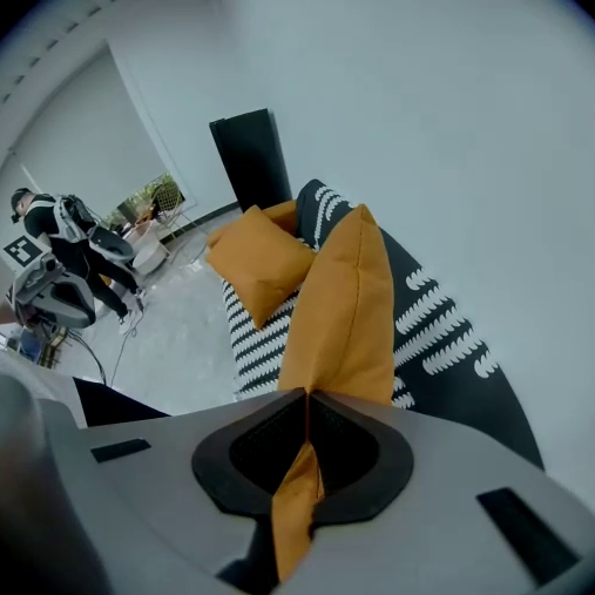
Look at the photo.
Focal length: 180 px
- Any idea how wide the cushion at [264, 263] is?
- 0.303 m
